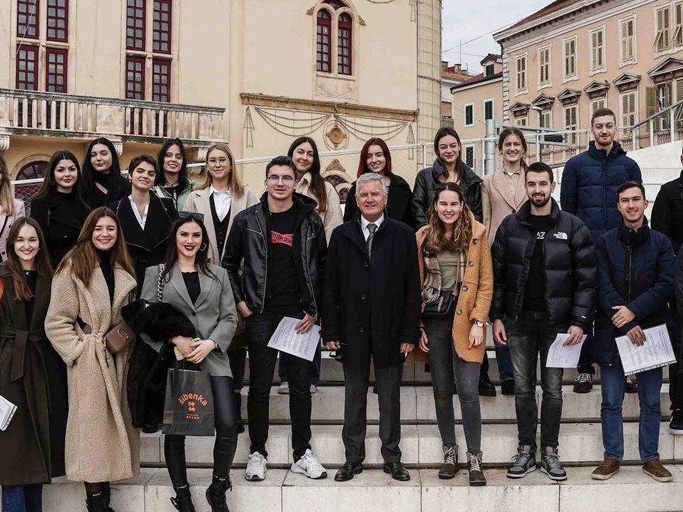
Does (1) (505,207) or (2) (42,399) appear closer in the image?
(2) (42,399)

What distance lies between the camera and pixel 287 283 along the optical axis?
5361 millimetres

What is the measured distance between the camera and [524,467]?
531 cm

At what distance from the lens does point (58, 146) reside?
67.7 ft

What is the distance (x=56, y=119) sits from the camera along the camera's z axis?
20.2m

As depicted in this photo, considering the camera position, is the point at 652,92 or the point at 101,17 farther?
the point at 652,92

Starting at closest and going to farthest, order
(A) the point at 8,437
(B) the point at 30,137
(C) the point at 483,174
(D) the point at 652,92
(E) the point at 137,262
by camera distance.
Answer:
(A) the point at 8,437
(E) the point at 137,262
(C) the point at 483,174
(B) the point at 30,137
(D) the point at 652,92

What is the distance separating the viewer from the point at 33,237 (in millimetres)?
4826

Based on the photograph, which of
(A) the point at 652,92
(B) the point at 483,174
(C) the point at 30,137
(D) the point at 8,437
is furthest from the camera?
(A) the point at 652,92

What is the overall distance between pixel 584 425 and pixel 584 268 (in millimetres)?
1417

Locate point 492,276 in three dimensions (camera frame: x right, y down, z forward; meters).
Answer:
(0.96, 0.13, 5.37)

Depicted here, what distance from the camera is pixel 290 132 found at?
2284cm

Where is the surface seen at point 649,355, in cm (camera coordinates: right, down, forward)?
(189, 61, 511)

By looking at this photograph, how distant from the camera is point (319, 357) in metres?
6.33

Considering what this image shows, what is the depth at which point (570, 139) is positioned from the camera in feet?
113

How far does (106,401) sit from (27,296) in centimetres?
72

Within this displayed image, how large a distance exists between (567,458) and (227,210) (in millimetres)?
2875

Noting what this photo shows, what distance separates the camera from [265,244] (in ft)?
17.6

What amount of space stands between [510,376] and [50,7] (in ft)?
59.1

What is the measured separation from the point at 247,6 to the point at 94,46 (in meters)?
3.99

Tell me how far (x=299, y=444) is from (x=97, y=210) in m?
1.90

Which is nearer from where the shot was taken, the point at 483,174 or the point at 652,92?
the point at 483,174

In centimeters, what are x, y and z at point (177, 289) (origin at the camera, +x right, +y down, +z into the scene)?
(-94, 19, 496)
